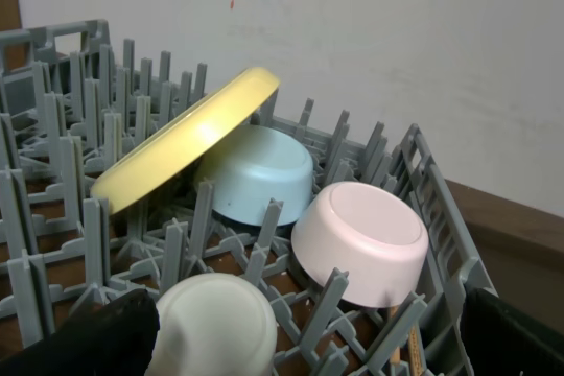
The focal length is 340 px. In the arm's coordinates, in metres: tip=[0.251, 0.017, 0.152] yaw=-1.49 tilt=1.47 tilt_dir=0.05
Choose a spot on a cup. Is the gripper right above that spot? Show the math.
Cup: at (218, 324)
Spot straight below the gripper: below the picture
Error right in the picture ≈ -0.021 m
Error up in the picture ≈ 0.030 m
Picture right, in the arm's axes = (cos(yaw), sin(yaw)) = (cos(-1.49), sin(-1.49)) = (0.081, -0.997)
Picture up, in the arm's axes = (-sin(yaw), cos(yaw)) = (0.997, 0.081)
Move = error right · picture right + error up · picture up = -0.021 · (0.081, -0.997) + 0.030 · (0.997, 0.081) = (0.028, 0.023) m
Goal = tip + move = (0.251, 0.017) + (0.028, 0.023) = (0.279, 0.040) m
Length of the move = √(0.028² + 0.023²) = 0.036 m
Lined up (within 0.02 m)? 0.036 ≥ 0.02, so no
